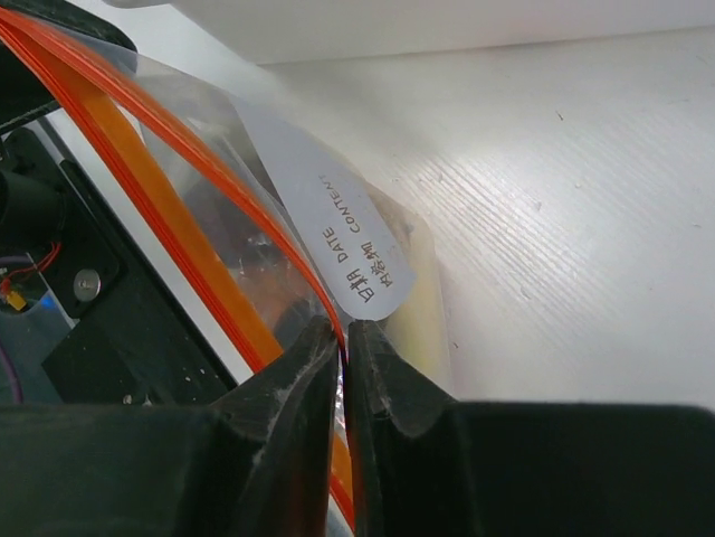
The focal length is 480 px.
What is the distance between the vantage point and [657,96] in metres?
0.309

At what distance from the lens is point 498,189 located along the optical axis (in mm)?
332

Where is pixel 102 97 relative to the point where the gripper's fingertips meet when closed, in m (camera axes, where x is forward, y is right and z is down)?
(-0.022, -0.064, -0.063)

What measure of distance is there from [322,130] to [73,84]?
26.2 cm

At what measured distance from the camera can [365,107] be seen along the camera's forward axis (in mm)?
366

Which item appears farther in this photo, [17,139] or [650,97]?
[17,139]

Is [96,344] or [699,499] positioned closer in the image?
[699,499]

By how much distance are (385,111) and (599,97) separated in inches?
5.73

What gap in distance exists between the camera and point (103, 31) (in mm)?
143

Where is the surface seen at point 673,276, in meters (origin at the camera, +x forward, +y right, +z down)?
(0.296, 0.194, 0.005)

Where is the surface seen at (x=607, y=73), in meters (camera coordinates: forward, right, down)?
(0.319, 0.166, -0.130)

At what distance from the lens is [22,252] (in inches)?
17.58

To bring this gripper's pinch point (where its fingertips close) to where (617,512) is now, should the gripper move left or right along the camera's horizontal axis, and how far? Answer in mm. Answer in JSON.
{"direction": "right", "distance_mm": 21}

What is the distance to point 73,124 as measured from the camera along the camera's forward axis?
0.453 m

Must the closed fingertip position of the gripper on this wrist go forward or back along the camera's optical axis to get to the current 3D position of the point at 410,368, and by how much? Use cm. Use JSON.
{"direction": "back", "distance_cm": 4.8}

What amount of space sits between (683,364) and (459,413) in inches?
12.63

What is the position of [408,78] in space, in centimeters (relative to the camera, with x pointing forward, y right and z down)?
(35.9, 3.8, -14.2)

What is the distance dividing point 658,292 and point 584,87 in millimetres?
142

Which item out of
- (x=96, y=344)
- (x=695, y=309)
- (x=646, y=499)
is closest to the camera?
(x=646, y=499)

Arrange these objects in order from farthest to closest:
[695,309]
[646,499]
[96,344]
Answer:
[96,344] > [695,309] > [646,499]

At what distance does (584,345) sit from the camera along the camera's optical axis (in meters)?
0.306

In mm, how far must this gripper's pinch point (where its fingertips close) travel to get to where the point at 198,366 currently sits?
272

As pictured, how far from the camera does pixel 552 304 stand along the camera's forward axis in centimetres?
31.5

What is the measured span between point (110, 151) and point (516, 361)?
27.3cm

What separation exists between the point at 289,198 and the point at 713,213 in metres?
0.275

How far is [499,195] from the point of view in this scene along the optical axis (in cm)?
33.1

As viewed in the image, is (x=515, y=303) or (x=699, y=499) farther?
(x=515, y=303)
